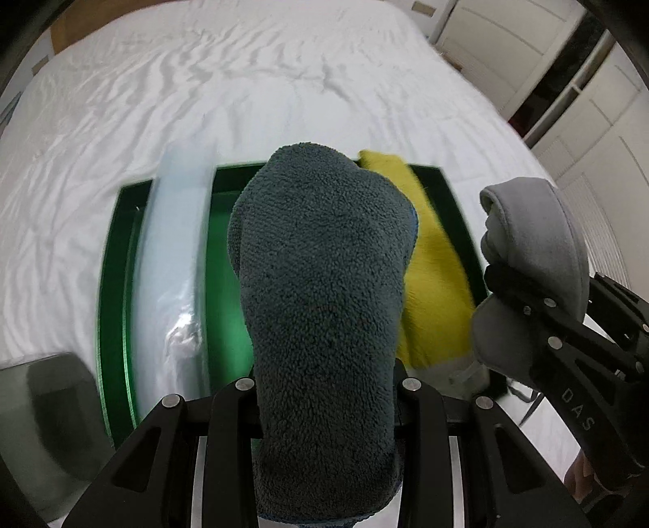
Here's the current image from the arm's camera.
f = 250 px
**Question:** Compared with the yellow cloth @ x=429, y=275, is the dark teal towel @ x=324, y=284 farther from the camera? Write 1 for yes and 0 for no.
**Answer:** 0

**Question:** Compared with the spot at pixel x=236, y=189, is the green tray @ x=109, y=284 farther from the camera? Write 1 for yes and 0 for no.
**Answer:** 0

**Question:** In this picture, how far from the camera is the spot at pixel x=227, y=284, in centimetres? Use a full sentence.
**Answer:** The spot at pixel x=227, y=284 is at a depth of 13.9cm.

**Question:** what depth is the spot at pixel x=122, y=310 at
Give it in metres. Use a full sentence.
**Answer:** The range from the camera to the spot at pixel x=122, y=310 is 0.119m.

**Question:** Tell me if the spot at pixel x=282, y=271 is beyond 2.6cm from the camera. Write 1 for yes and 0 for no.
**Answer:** 1

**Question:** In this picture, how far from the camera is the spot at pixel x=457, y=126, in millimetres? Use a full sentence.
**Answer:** In camera coordinates, the spot at pixel x=457, y=126 has a depth of 252mm.

